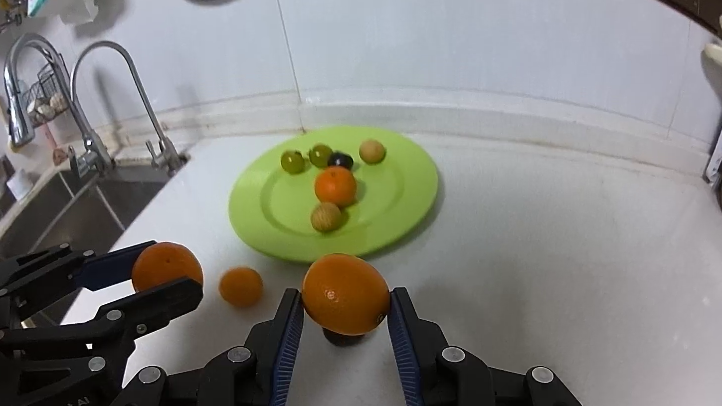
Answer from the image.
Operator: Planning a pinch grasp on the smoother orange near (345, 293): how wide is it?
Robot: Looks like 3.1 cm.
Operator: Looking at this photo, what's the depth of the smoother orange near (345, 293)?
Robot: Roughly 10.7 cm from the viewpoint.
